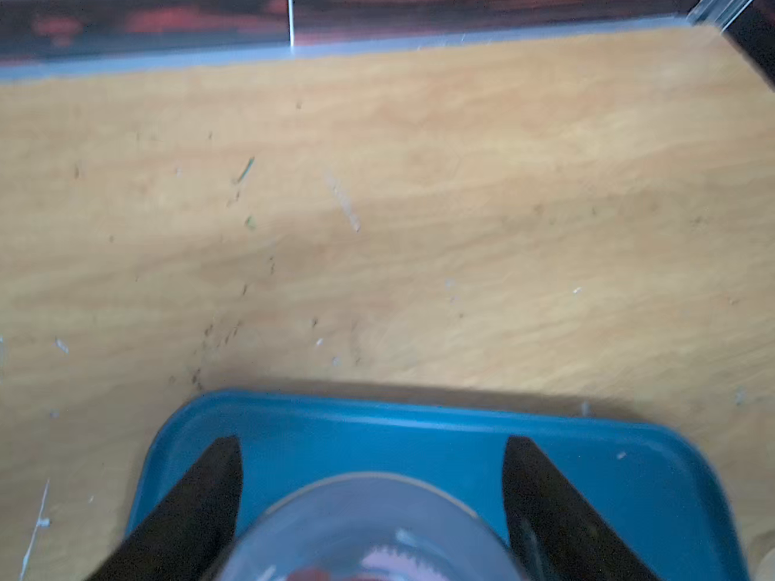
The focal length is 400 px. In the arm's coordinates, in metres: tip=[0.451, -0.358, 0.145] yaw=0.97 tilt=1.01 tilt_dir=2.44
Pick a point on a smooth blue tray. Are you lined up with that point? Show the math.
Smooth blue tray: pixel (639, 473)
Going straight down, the gripper lands at: (365, 458)
Error right in the image ~ 0.173 m
Error up in the image ~ -0.001 m
Image right, in the arm's axes = (cos(yaw), sin(yaw)) = (cos(0.97), sin(0.97)) = (0.565, 0.825)
Image up, in the arm's axes = (-sin(yaw), cos(yaw)) = (-0.825, 0.565)
Move = error right * image right + error up * image up = 0.173 * (0.565, 0.825) + (-0.001) * (-0.825, 0.565) = (0.099, 0.142) m
Goal = tip + move = (0.451, -0.358) + (0.099, 0.142) = (0.550, -0.216) m
Distance to move = sqrt(0.099**2 + 0.142**2) = 0.173 m
Lined up (within 0.02 m)? 0.173 >= 0.02, so no
